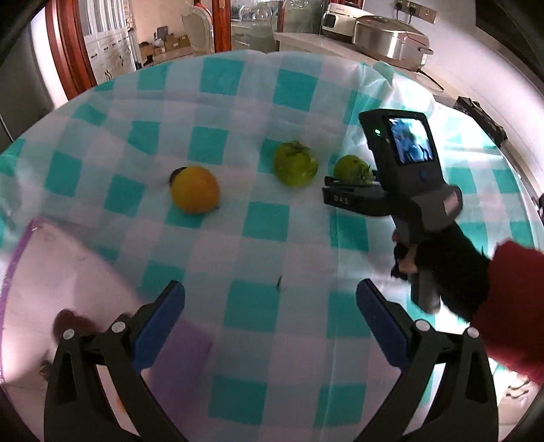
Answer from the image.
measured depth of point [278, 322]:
8.3 inches
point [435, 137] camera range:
10.3 inches
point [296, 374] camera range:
7.1 inches
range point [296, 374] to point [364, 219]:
8.8 inches
